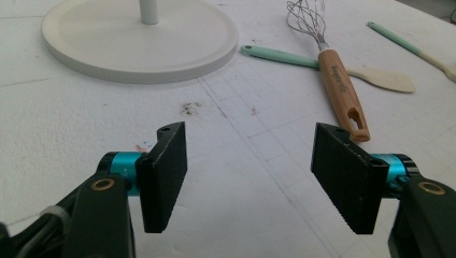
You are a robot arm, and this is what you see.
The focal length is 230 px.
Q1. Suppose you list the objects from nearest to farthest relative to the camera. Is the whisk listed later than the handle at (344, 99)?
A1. Yes.

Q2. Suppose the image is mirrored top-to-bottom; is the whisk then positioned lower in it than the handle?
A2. Yes.

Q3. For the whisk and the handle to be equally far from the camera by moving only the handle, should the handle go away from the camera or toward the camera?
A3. Away from the camera.

